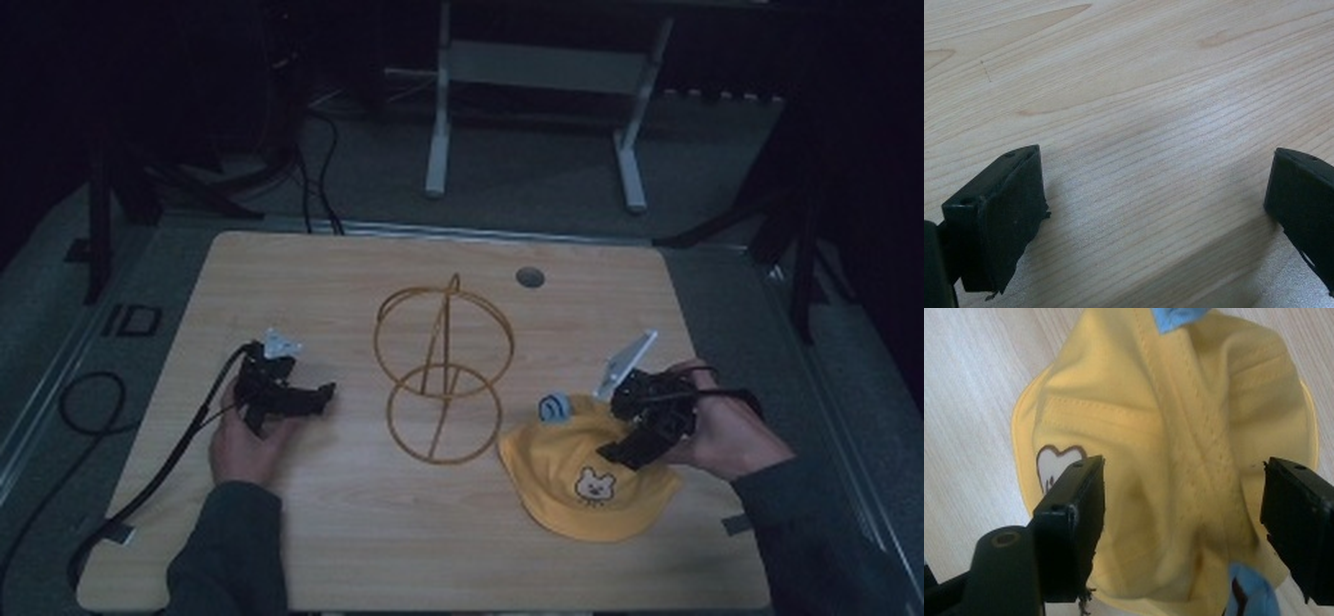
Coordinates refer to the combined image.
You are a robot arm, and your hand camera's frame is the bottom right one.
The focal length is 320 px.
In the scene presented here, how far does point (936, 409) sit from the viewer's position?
0.720ft

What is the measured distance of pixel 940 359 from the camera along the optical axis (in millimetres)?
219

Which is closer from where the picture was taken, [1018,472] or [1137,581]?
[1137,581]

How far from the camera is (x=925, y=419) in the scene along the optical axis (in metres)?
0.220

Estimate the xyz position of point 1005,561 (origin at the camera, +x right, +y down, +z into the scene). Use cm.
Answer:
(-2.4, 1.9, 6.3)

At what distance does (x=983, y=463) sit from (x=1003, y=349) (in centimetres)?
7.8

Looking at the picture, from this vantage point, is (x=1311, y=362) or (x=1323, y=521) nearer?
(x=1323, y=521)

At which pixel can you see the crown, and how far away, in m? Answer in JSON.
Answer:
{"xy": [1187, 460], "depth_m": 0.088}

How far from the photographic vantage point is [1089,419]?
0.389 ft

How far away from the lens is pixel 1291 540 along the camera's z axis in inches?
3.21

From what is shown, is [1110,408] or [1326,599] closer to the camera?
[1326,599]

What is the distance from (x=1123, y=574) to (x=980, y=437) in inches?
5.91

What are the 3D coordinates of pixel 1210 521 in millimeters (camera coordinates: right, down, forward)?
(23, 17, 89)

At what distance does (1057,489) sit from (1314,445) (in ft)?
0.687

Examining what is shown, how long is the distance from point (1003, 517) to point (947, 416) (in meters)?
0.076

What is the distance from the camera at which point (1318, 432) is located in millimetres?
225

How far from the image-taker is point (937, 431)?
0.220 m

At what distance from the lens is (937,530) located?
0.221 meters
